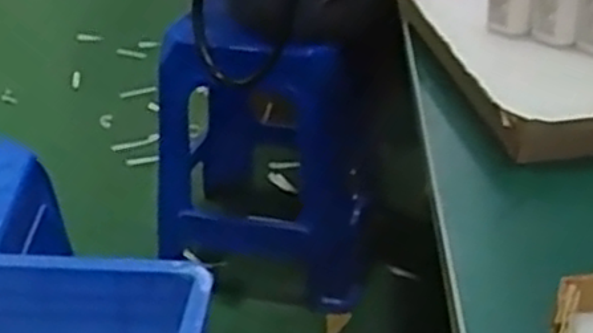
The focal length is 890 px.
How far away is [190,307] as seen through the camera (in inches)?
29.01

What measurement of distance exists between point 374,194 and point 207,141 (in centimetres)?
43.3

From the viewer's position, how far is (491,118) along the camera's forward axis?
0.460 meters

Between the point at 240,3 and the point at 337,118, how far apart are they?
0.326 meters

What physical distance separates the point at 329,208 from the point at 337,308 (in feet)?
1.296

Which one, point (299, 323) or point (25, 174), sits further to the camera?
point (299, 323)

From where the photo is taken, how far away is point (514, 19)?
588 mm

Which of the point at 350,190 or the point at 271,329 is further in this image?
the point at 350,190

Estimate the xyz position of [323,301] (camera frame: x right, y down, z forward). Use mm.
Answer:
(49, 248, 1628)

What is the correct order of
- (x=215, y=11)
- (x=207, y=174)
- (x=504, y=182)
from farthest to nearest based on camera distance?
1. (x=207, y=174)
2. (x=215, y=11)
3. (x=504, y=182)

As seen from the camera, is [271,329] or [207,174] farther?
[207,174]

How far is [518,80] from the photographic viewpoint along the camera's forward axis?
565mm

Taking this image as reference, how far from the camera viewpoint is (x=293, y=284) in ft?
5.393

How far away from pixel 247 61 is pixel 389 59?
0.793 ft

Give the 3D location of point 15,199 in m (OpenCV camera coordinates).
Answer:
(-0.361, 0.043, 1.180)

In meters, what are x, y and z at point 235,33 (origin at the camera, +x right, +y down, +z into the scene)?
(-0.100, -0.220, 1.492)

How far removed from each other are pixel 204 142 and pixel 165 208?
1.362 ft

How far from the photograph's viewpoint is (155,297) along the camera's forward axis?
0.778m

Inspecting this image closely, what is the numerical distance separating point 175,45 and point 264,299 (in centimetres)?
49.6

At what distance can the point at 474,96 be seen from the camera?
47.9 cm

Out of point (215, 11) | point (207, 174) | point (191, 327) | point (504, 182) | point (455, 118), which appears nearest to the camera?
point (504, 182)

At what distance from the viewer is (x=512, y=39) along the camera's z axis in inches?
22.82

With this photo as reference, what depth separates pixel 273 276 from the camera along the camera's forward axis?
165.8cm
